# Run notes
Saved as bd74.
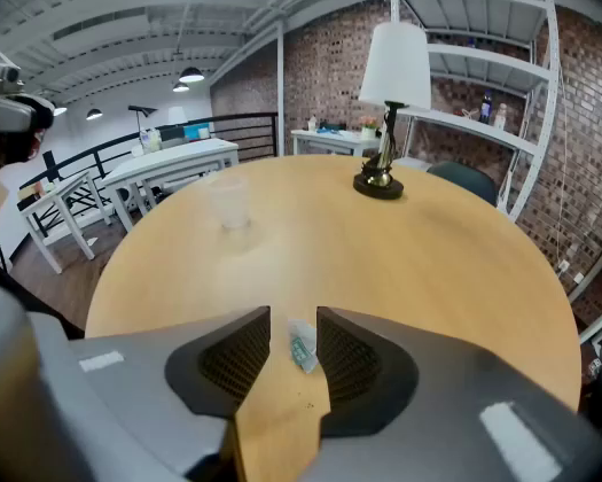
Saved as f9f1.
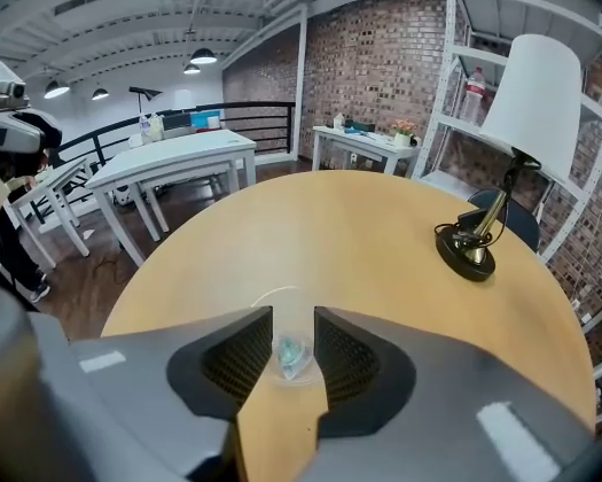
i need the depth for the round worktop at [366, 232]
31.5 cm
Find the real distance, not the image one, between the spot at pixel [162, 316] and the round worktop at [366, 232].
34.3 cm
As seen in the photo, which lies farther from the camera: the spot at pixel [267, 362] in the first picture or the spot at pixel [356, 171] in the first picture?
The spot at pixel [356, 171] in the first picture
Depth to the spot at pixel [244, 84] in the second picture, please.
350.6 cm
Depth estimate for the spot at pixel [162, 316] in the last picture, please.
17.1 cm
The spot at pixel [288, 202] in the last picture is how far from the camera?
37.6 cm
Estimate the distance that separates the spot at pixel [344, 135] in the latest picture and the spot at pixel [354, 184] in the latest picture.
96.8 cm
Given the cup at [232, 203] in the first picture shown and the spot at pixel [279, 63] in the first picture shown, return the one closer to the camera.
The cup at [232, 203] in the first picture shown
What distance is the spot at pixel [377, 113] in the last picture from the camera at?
154.8 cm
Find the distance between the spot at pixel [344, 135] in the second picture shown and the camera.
117.5 cm
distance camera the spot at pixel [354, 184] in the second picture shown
47.4 cm
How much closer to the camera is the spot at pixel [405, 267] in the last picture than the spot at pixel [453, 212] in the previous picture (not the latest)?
8.6 cm
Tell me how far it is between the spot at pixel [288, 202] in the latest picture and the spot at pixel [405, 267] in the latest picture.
26.4 cm
